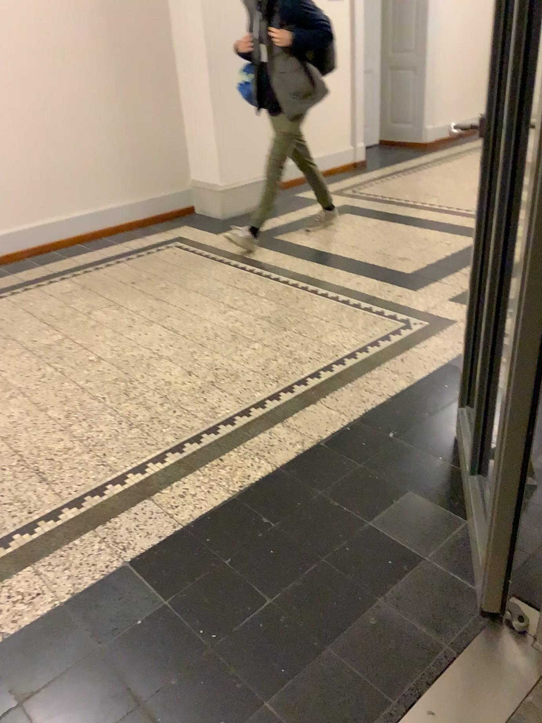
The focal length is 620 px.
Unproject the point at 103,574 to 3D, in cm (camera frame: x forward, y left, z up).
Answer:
(178, 48, -61)

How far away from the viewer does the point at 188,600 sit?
1.67m

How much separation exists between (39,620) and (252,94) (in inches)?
147

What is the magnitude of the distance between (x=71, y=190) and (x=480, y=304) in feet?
12.2

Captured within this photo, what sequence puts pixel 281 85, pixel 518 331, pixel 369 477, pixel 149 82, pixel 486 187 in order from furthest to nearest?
pixel 149 82 > pixel 281 85 > pixel 369 477 > pixel 486 187 > pixel 518 331

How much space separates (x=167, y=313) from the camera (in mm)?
3485

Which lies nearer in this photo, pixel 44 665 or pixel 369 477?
pixel 44 665

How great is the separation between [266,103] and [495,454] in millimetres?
3576

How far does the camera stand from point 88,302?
12.2 ft

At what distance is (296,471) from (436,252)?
8.06 ft

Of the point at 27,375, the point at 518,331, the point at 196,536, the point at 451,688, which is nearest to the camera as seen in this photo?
the point at 518,331

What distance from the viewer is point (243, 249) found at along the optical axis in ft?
14.3

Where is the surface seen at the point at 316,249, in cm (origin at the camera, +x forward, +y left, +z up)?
(423, -31, 76)

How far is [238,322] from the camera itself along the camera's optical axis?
130 inches

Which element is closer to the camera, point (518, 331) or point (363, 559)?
point (518, 331)

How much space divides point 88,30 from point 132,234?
1.43m

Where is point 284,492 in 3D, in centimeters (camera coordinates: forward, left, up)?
(205, -4, -43)

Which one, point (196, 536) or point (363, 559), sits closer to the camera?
point (363, 559)

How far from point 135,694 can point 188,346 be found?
187cm

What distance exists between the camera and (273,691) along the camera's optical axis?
1430 mm

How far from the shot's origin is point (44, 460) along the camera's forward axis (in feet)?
7.57

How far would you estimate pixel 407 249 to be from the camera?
417cm

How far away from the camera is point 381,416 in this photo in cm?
241
